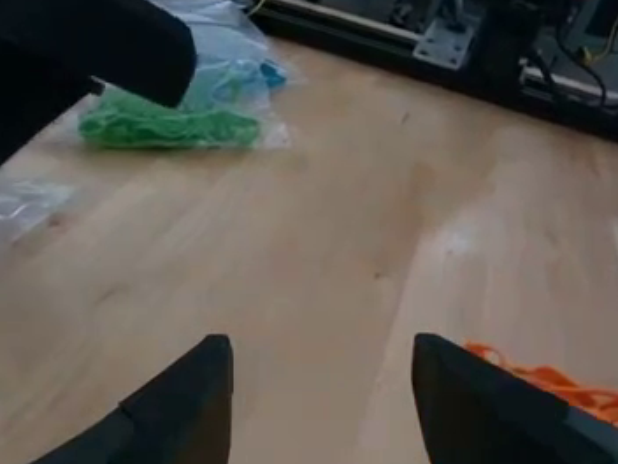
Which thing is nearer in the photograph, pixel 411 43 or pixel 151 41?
pixel 151 41

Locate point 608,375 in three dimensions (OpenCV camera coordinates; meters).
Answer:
(0.151, 0.073, 0.290)

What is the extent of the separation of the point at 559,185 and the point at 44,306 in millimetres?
396

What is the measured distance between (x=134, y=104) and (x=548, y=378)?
300mm

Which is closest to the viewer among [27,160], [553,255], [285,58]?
[27,160]

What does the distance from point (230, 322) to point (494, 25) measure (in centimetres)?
44.8

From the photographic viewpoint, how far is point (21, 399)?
204mm

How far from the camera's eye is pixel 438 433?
0.307ft

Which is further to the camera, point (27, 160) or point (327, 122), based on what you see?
point (327, 122)

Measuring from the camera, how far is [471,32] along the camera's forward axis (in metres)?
0.641

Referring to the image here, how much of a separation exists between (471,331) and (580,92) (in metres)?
0.418

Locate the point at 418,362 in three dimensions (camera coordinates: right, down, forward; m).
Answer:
(0.020, 0.025, 0.106)

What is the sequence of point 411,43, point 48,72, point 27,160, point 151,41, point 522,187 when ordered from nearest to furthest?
point 151,41
point 48,72
point 27,160
point 522,187
point 411,43

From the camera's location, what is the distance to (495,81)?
591 mm

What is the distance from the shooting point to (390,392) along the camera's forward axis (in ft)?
0.817

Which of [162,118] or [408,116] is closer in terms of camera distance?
[162,118]

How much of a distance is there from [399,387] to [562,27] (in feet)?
1.547

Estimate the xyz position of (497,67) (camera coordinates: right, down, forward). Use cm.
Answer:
(18.7, -16.3, 58.6)

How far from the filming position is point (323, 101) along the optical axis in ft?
1.685

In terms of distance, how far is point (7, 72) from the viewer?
0.204 metres

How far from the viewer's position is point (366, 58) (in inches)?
24.41

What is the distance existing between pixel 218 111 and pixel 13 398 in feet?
0.874

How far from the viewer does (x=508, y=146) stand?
516 mm
